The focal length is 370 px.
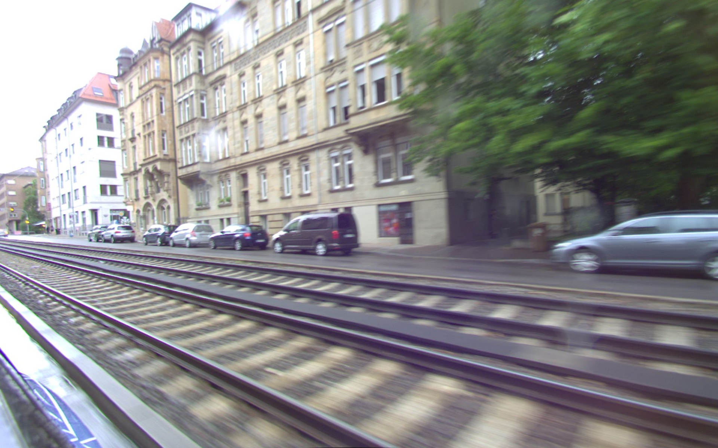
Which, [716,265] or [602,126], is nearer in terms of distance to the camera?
[716,265]

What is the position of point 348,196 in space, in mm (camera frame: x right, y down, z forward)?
(-256, -1428, 20953)

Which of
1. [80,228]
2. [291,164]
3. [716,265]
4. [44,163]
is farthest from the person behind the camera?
[44,163]

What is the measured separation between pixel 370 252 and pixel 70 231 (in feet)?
218

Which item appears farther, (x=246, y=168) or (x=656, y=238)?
(x=246, y=168)

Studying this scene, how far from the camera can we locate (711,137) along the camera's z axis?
8.28 metres

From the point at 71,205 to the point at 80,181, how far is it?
22.1 feet

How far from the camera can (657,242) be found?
8383mm

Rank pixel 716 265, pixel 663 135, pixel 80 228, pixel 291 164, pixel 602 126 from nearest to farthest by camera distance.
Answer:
pixel 716 265 → pixel 663 135 → pixel 602 126 → pixel 291 164 → pixel 80 228

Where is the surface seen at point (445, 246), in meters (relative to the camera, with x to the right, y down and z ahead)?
(4.18, 1.08, 17.02)

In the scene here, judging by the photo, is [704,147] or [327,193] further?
[327,193]

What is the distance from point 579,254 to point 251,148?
2297cm

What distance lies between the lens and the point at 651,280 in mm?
8284

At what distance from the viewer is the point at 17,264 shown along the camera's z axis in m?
17.7

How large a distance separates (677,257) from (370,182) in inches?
534

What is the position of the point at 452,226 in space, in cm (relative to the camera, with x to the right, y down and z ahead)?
(455, 15, 1717)

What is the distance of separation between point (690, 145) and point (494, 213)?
526 inches

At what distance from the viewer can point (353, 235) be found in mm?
15990

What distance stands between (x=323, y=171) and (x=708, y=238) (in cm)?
1740

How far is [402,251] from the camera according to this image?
16878mm

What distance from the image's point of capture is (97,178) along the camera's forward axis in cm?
5484

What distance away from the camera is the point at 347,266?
38.8 feet

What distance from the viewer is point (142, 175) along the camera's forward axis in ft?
134
